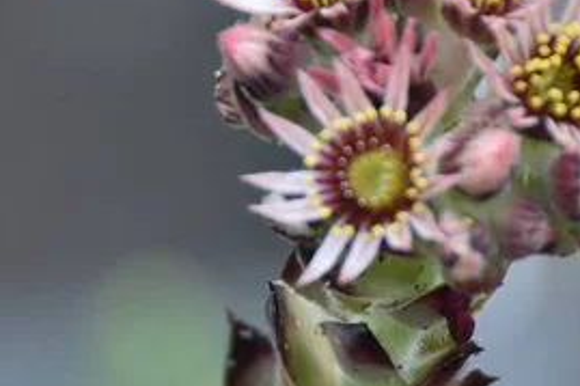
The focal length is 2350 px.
The real-world width of the pink flower at (356,171) is close to 2.1 cm.
Between the flower cluster at (436,100) and the pink flower at (356,171), the distance is 1.2 cm.
The camera is separated from the flower cluster at (436,100) by 26.3 cm.
